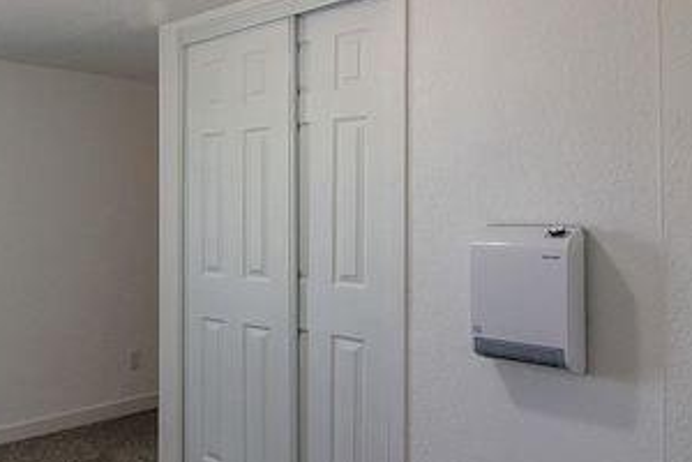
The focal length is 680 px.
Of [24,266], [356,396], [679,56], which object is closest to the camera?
[679,56]

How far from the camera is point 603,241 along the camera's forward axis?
81.9 inches

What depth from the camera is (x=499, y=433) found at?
88.0 inches

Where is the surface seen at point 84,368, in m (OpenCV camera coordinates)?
(-1.65, 0.88, 4.04)

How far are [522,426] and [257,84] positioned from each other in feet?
5.28

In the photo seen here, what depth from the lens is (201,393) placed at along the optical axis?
3.03m

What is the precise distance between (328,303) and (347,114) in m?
0.72

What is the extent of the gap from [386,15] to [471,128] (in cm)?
55

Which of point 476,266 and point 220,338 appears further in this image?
point 220,338

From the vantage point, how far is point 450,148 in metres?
2.32

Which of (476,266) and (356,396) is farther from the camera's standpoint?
(356,396)

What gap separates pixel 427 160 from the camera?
2.36 m

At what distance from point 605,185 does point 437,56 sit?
0.66 metres

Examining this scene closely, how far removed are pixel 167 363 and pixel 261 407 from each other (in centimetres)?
57

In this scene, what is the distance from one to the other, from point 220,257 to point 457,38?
4.34 feet

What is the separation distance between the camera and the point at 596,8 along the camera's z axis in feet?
6.87

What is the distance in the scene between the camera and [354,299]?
2585 mm

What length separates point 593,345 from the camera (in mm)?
2082

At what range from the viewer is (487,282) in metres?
2.13

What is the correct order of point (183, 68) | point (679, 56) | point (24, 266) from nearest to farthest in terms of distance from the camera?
point (679, 56) < point (183, 68) < point (24, 266)

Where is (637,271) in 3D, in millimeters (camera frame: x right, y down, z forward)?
(747, 108, 2034)

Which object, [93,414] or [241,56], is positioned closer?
[241,56]

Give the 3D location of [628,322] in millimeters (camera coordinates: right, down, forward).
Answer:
(727, 245, 2040)
